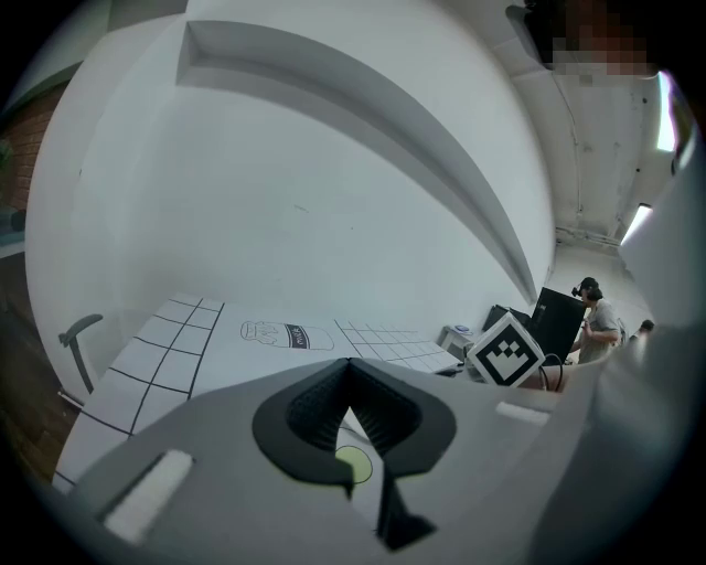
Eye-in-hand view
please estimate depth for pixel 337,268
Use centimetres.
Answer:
around 54.1 cm
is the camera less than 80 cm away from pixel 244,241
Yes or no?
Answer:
yes
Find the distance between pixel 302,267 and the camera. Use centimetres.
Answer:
around 49.7 cm
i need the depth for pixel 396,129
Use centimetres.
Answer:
around 45.6 cm
